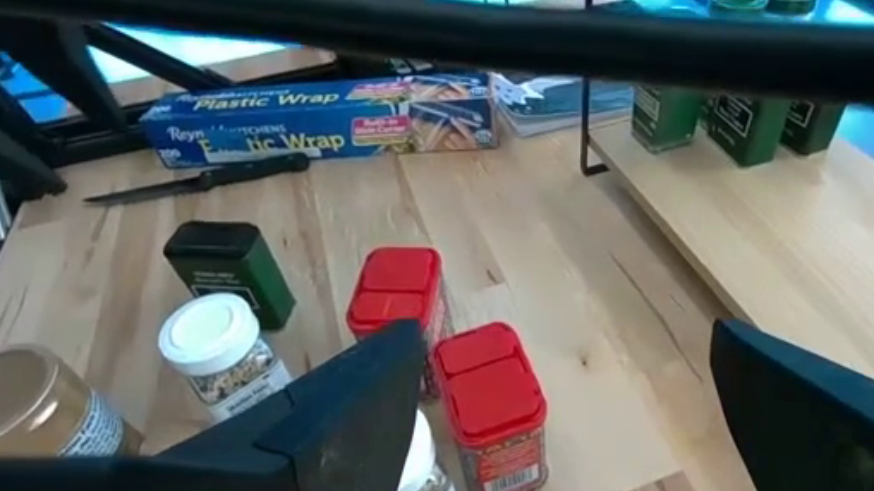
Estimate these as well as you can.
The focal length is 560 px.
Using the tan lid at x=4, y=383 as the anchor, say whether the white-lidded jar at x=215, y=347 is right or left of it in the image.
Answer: right
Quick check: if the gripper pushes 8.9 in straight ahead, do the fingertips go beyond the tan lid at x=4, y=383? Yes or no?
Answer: yes
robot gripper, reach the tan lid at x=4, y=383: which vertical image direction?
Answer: down
